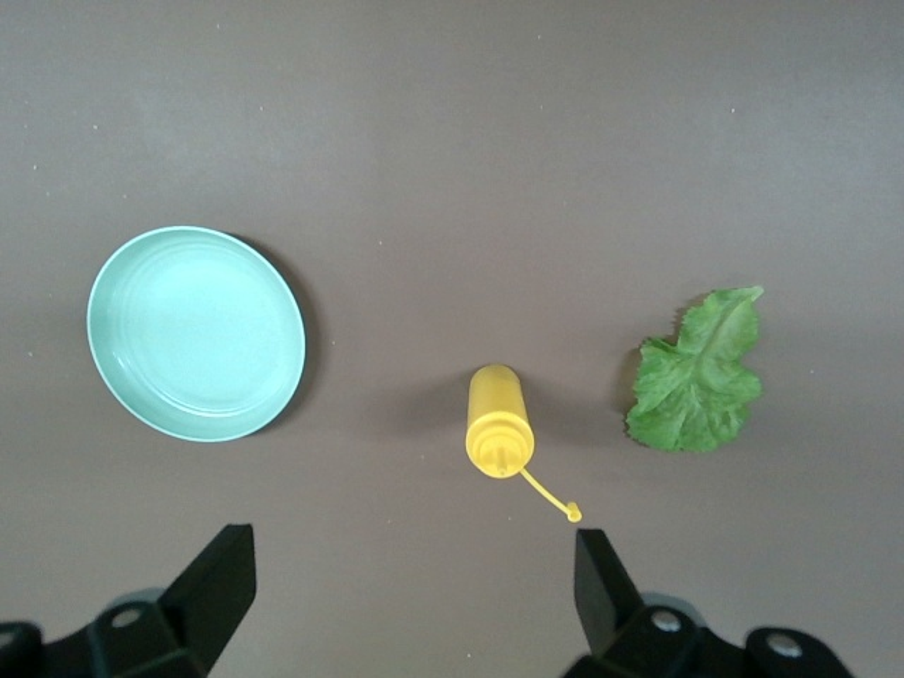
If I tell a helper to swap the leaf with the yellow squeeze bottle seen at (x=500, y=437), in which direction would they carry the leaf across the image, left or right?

Left

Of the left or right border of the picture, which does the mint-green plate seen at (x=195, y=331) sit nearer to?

Left

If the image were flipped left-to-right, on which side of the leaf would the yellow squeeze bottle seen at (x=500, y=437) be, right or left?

Right

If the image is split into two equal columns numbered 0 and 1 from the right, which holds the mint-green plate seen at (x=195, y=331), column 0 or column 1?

Column 1

